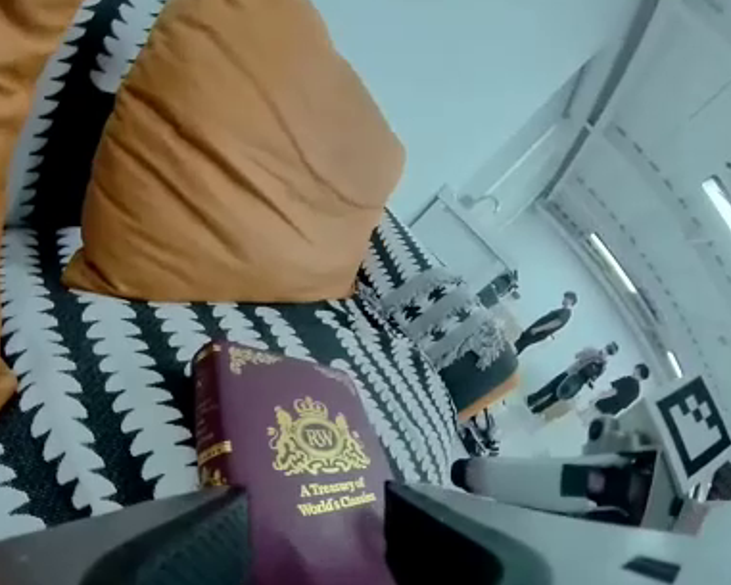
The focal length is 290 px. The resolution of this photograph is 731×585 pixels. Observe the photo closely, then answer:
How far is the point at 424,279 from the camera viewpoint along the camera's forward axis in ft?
2.086

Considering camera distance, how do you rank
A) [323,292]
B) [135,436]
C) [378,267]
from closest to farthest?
[135,436] < [323,292] < [378,267]

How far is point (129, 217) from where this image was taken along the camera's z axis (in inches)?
7.69

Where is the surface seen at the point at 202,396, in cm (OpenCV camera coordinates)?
(-11.1, 6.9, 16.8)

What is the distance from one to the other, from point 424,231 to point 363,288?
89.5cm

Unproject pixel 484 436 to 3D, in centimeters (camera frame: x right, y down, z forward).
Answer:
(74.8, 83.9, 158.3)

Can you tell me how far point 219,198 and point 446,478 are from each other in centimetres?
52.8

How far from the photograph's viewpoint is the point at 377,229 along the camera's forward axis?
0.677 m

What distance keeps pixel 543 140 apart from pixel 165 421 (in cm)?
365.2

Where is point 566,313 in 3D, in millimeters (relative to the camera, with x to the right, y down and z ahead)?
(3410, 248, 4532)

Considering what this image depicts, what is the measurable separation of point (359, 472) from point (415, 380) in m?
0.363

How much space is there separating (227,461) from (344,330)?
1.113 feet

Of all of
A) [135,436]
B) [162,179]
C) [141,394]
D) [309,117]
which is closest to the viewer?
[135,436]

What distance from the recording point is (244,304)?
0.341 metres

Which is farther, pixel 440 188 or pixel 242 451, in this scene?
pixel 440 188

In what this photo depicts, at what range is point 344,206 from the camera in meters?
0.443

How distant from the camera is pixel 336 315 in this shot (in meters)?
0.496

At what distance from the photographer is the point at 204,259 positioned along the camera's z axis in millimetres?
259

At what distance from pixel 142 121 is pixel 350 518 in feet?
1.140

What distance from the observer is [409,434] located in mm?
400

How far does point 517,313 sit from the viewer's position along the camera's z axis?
205.83 inches

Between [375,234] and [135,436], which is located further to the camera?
[375,234]

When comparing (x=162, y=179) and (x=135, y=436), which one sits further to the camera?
(x=162, y=179)
